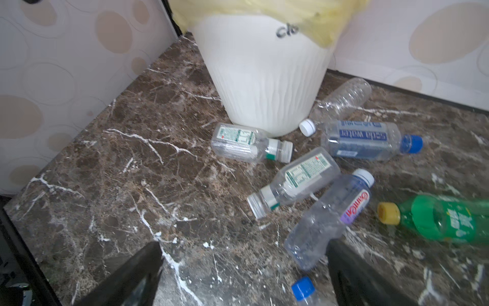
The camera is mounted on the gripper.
the small labelled bottle @ <313, 170> left/right from fingers: right by 0.12 m
the white cap @ <360, 173> camera distance: 0.29 m
fingertip-to-green bottle @ <444, 218> distance: 0.31 m
